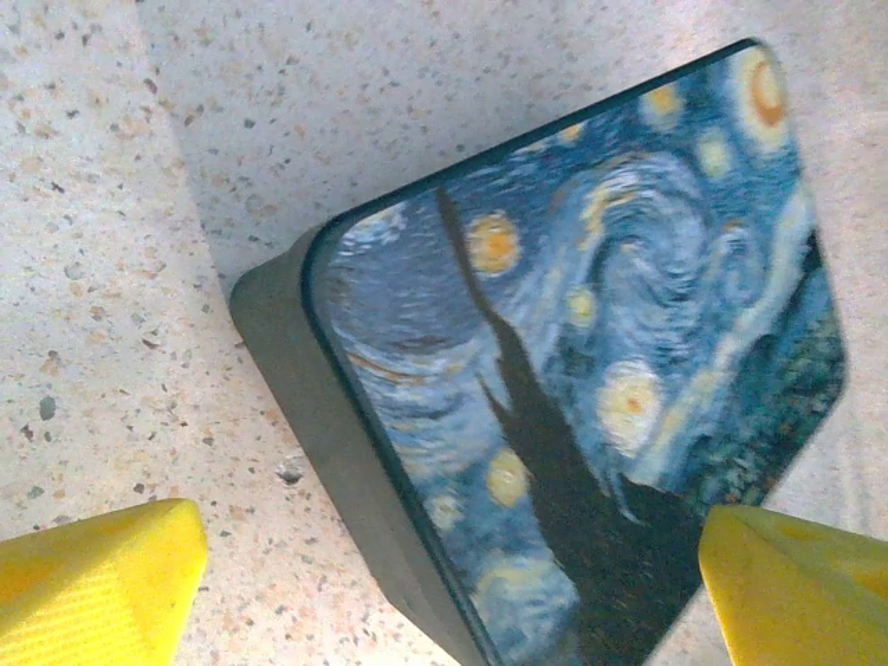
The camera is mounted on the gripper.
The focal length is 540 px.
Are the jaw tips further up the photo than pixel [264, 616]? Yes.
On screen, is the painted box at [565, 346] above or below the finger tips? Above.
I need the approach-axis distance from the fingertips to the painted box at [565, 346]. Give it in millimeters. 37 mm.
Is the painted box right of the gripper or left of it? Right.
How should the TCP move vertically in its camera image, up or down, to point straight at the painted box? Up.
